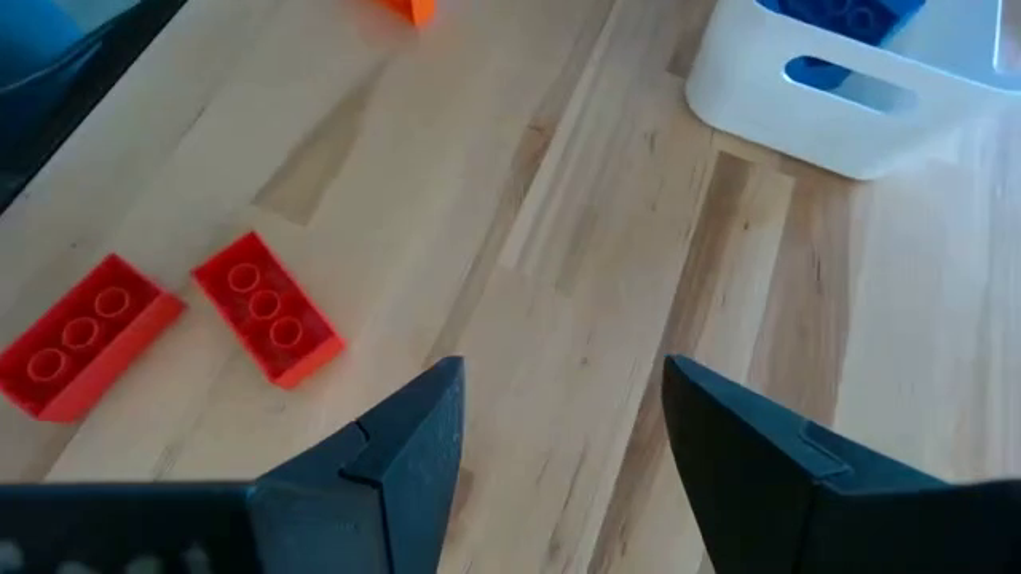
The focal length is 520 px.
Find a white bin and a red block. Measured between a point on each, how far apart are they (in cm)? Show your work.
White bin: pixel (817, 125), depth ≈ 26.1 cm
Red block: pixel (72, 353), depth ≈ 21.0 cm
Offset across the image ≈ 35.2 cm
Depth offset = 26.1 - 21.0 = 5.1 cm
Distance = √(offset across the image² + depth offset²) = √(35.2² + 5.1²) = 35.6 cm
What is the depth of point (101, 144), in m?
0.26
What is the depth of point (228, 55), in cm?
28.6
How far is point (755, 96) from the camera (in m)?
0.26
